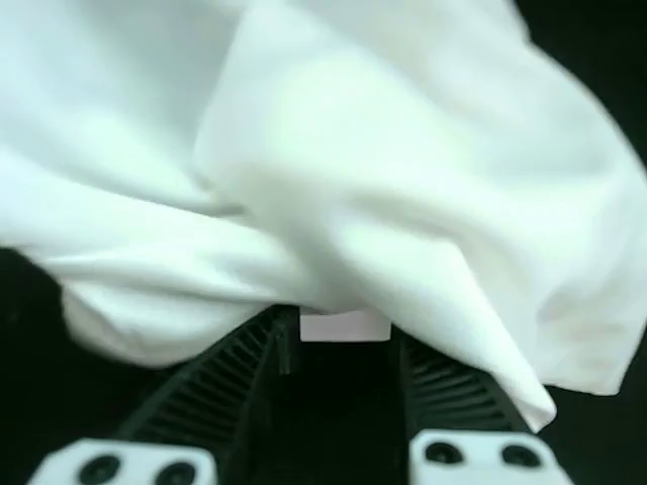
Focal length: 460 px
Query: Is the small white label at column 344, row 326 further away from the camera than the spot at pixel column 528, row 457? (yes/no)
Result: yes
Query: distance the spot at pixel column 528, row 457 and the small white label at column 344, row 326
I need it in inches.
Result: As the crow flies, the spot at pixel column 528, row 457 to the small white label at column 344, row 326 is 2.3in.
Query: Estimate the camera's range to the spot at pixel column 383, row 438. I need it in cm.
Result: The estimated depth of the spot at pixel column 383, row 438 from the camera is 16.2cm.
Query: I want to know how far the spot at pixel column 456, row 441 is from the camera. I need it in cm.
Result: In this image, the depth of the spot at pixel column 456, row 441 is roughly 7.7cm.
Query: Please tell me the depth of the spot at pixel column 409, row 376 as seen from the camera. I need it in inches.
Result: The distance between the lens and the spot at pixel column 409, row 376 is 3.8in.
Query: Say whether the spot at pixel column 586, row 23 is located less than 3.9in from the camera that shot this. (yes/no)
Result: no
